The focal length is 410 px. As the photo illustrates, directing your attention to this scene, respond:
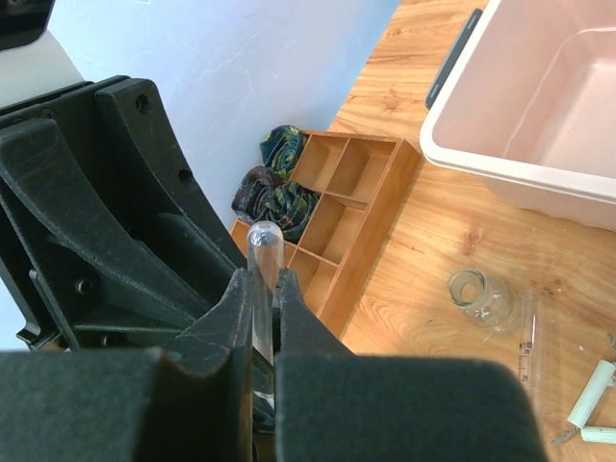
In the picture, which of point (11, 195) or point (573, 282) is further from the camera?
point (573, 282)

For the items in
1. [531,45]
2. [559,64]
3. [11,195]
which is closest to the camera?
[11,195]

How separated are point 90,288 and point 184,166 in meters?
0.059

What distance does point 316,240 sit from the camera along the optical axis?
22.34 inches

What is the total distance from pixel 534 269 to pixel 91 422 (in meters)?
0.431

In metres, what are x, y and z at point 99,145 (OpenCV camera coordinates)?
(-0.079, -0.032, 0.151)

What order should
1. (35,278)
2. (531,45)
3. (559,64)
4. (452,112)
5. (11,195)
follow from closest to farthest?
(11,195), (35,278), (452,112), (531,45), (559,64)

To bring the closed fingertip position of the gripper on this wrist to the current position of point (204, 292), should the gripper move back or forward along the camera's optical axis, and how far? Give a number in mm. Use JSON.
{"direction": "forward", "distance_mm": 21}

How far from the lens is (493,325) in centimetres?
38.8

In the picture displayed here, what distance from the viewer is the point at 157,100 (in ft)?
0.514

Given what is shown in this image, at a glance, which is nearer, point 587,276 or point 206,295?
point 206,295

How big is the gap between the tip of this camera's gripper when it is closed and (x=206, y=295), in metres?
0.036

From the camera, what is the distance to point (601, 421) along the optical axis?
0.323 meters

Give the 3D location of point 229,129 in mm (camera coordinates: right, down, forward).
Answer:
(-124, -160, 644)

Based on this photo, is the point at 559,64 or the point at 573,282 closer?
the point at 573,282

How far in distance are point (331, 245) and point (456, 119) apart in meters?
0.262

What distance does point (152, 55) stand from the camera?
1.777ft

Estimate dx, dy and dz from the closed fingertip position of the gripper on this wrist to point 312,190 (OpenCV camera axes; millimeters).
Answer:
(19, -76, 437)

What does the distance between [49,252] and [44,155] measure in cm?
3.5

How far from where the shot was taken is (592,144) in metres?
0.402

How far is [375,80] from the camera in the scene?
656 mm

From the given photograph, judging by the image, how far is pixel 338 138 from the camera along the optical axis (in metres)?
0.597

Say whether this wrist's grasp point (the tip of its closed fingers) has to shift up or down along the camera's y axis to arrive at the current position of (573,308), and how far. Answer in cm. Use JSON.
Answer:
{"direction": "down", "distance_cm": 4.7}

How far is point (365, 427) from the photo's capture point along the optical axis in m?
0.031

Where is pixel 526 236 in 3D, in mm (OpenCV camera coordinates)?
(211, 5, 412)

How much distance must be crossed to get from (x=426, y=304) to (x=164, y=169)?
365 millimetres

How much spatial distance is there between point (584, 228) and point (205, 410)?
42.1cm
